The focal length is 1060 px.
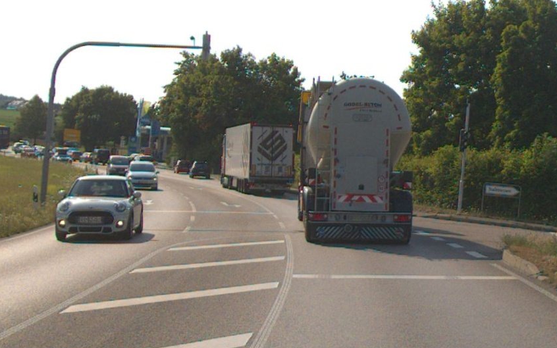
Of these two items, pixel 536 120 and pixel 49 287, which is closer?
pixel 49 287

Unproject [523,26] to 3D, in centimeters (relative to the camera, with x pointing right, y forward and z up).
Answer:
(1125, 4807, 650)

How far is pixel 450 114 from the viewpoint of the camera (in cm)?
5196

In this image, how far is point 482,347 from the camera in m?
9.64

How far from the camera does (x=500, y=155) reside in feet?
146

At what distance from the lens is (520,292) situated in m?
14.4

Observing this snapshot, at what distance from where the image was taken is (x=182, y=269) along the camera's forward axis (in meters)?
17.7

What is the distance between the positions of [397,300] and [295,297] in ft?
4.48

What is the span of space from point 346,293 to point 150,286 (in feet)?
9.15

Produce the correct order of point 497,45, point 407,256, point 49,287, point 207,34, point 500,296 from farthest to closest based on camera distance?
point 497,45 > point 207,34 > point 407,256 > point 49,287 > point 500,296

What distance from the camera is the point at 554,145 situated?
42.1m

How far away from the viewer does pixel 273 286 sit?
15169mm

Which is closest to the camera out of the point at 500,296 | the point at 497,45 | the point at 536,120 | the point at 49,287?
the point at 500,296

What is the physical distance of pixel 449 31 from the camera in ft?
182

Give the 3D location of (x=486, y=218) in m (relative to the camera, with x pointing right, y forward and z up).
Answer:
(8.04, 40.50, -1.65)

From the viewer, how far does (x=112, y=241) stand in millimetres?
25040

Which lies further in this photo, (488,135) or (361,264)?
(488,135)

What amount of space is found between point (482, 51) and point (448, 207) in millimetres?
10296

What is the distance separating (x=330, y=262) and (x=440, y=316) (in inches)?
302

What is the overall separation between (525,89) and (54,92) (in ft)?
70.2

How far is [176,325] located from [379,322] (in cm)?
213

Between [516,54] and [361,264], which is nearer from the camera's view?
[361,264]

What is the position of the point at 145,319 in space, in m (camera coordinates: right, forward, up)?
(-1.40, 11.66, -1.49)
